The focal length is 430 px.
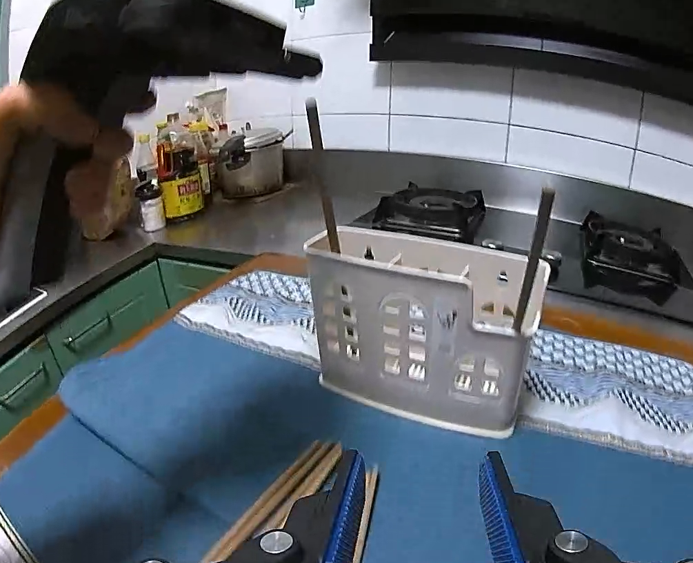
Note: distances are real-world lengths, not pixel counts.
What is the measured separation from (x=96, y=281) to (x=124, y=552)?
0.727 m

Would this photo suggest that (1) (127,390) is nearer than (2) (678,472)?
No

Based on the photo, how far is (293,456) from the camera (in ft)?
1.079

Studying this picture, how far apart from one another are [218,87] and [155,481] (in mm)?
1363

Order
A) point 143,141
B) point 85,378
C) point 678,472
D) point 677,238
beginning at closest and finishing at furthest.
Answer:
1. point 678,472
2. point 85,378
3. point 677,238
4. point 143,141

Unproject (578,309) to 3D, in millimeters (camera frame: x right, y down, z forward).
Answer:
(350, 33, 578)

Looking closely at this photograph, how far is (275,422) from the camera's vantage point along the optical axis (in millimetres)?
368

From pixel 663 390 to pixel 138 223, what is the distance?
1.230 meters

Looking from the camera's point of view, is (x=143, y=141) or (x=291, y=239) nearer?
(x=291, y=239)

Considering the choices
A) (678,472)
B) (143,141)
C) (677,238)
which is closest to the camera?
(678,472)

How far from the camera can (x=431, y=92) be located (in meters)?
1.048

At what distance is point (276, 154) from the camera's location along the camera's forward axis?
120.4cm

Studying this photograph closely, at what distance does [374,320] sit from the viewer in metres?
0.338

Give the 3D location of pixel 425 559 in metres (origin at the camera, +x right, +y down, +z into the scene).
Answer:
(0.047, 0.180, 0.231)

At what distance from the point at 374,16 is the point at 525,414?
1.023 meters

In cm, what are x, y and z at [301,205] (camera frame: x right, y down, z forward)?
(-12.1, -20.3, 111.6)

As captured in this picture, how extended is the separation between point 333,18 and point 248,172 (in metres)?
0.513

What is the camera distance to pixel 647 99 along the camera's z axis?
2.543 feet

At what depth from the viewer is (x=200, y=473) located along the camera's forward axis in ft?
1.027

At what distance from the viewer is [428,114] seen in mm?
1077

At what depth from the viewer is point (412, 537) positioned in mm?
249

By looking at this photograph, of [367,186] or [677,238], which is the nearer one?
[677,238]

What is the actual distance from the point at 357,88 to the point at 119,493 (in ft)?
3.705
